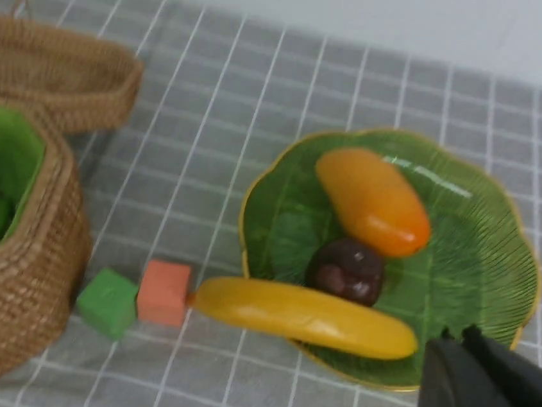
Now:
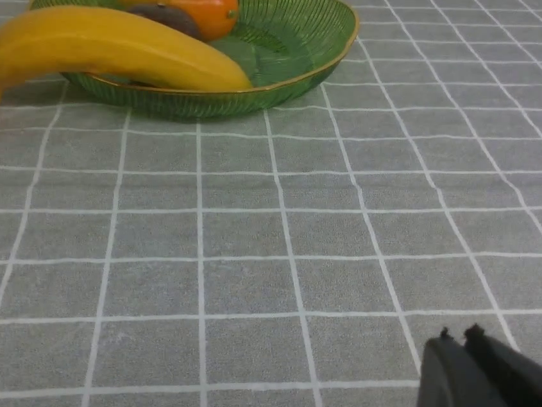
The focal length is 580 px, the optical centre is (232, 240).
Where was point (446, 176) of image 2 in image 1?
out of view
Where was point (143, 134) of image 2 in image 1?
[310, 379]
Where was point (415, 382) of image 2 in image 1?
out of view
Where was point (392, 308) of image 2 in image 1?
out of view
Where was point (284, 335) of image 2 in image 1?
out of view
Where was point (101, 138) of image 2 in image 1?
[275, 376]
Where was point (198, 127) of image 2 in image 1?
[358, 378]
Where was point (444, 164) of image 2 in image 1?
out of view
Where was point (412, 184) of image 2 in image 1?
out of view
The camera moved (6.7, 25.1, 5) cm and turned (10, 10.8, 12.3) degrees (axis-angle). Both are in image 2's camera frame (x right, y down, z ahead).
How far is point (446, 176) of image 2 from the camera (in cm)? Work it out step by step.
In image 1: out of view, so can't triangulate
Estimated depth ~ 36.8 cm
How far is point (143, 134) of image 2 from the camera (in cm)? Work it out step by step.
In image 1: (310, 379)
Lens distortion: small
With the camera's turn undone = (310, 379) rotated by (-10, -10.8, -12.3) degrees = (242, 479)
Parallax in y = 479 - 134 = 345 px
Pixels from centre = 479 - 240 = 239 px
Depth = (focal length * move down - pixels from centre * move ahead) / parallax = (580 * 25.1 - 239 * 5) / 345 = (14558 - 1195) / 345 = 13363 / 345 = 38.7 cm
